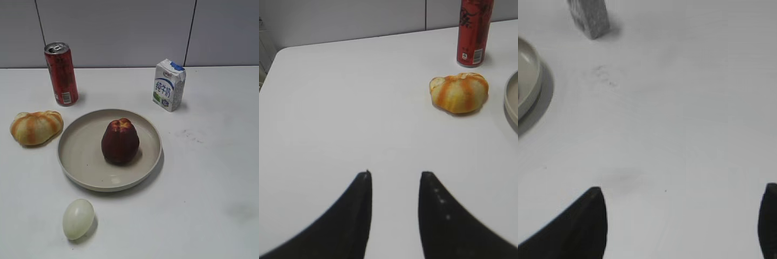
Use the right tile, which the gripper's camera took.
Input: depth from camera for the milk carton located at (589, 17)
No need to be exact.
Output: 46 cm
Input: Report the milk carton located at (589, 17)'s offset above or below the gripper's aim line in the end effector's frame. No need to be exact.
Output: 5 cm up
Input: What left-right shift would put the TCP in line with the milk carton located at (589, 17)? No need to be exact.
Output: 13 cm left
